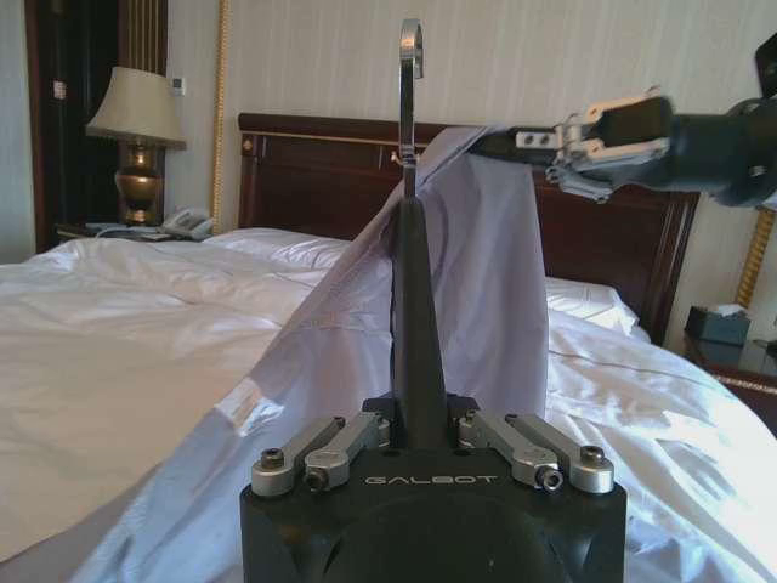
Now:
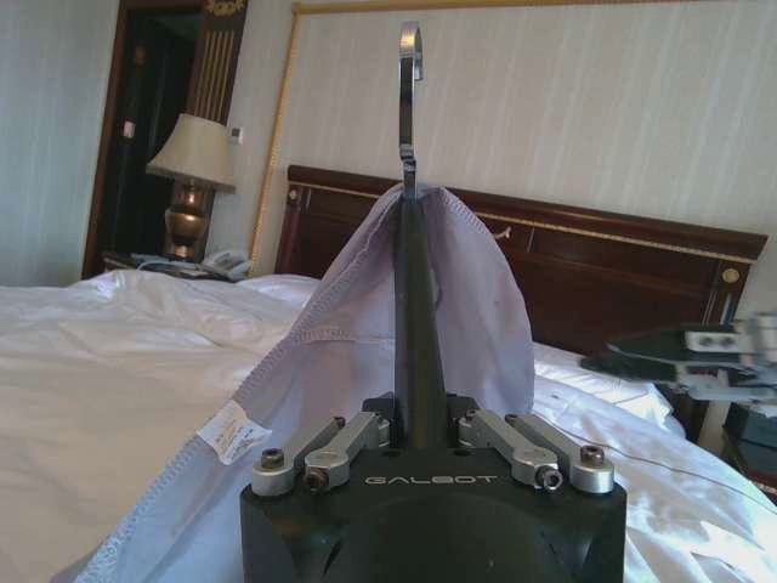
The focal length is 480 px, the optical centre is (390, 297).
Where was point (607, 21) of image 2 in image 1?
out of view
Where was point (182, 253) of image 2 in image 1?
[140, 217]
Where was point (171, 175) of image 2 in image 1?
[115, 135]
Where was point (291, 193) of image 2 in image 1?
[246, 144]
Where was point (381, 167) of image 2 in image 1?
[336, 107]
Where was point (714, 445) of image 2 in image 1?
[677, 347]
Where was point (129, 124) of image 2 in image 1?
[58, 84]
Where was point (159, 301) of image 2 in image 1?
[122, 267]
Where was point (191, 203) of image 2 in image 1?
[141, 164]
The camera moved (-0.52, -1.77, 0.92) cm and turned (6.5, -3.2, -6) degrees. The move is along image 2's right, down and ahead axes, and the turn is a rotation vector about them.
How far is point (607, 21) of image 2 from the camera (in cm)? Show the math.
In image 1: out of view, so can't triangulate
Depth ≈ 178.2 cm
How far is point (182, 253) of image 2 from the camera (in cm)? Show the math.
In image 1: (140, 217)
Lens distortion: small
With the camera's turn undone = (140, 217) rotated by (-6.5, 3.2, 6) degrees = (183, 250)
Shift in y = 250 − 253 = -3 px, too small to triangulate
Depth ≈ 250.5 cm
